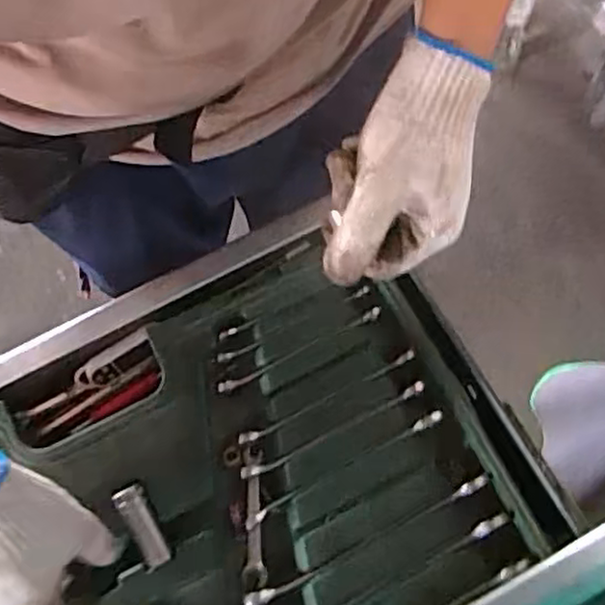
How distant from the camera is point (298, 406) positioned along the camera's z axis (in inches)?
23.35

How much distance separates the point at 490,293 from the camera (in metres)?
1.57

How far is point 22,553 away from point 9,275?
1.24 meters

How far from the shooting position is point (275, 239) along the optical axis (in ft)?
2.10

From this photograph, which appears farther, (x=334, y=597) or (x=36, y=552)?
(x=334, y=597)

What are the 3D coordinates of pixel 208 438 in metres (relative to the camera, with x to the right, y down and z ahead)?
(-0.081, 0.118, 0.586)

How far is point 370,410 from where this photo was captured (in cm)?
58.8

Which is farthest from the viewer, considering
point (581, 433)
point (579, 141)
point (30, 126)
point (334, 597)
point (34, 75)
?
point (579, 141)

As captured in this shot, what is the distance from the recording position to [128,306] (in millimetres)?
617

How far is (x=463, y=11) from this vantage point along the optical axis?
37.9cm

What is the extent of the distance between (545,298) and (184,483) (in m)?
1.17

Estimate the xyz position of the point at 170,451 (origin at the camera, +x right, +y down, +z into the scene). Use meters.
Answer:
(-0.112, 0.127, 0.579)

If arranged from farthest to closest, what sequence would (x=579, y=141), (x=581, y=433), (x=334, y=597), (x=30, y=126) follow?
(x=579, y=141) → (x=581, y=433) → (x=334, y=597) → (x=30, y=126)

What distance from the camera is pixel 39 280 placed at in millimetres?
1580

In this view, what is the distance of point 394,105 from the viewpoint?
0.39m

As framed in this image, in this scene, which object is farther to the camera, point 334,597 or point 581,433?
point 581,433

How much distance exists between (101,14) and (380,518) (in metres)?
0.43

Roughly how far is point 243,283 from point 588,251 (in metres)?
1.17

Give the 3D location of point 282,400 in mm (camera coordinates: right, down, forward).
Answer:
(-17, 86, 595)

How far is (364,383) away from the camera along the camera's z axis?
598 mm

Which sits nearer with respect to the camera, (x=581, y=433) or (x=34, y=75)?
(x=34, y=75)

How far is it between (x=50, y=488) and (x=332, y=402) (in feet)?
0.79

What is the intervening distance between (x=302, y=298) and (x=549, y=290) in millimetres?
1062
